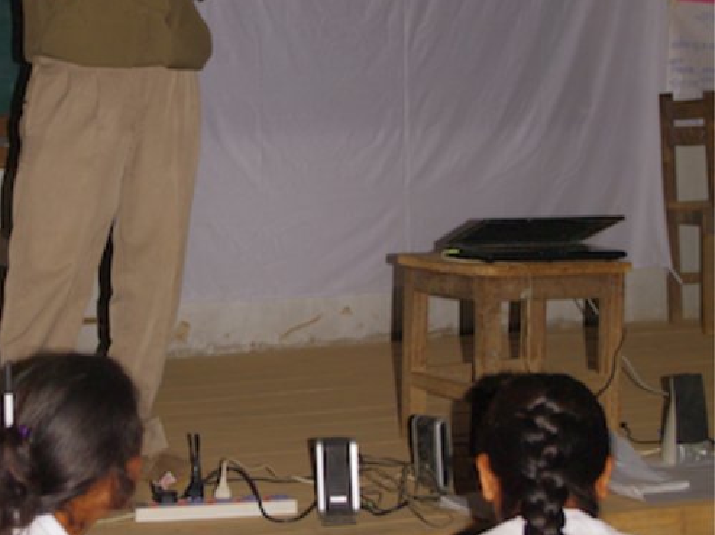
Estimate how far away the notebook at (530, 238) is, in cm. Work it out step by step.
Edges: (440, 238), (607, 232)
Actual size ≈ 38.2 cm
Apparent size = √((607 − 440)² + (238 − 232)²) = 167 px
Focal length ≈ 2140 px
Distance = focal length × actual size / apparent size = 2140 × 38.2 / 167 = 489.5 cm
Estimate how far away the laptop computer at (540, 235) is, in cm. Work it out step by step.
Edges: (443, 255), (619, 249)
Actual size ≈ 40.3 cm
Apparent size = √((619 − 443)² + (255 − 249)²) = 176 px
Distance = focal length × actual size / apparent size = 2140 × 40.3 / 176 = 490.0 cm
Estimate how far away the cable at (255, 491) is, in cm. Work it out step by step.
Edges: (225, 465), (309, 512)
Actual size ≈ 19.0 cm
Apparent size = √((309 − 225)² + (512 − 465)²) = 96 px
Distance = focal length × actual size / apparent size = 2140 × 19.0 / 96 = 423.5 cm
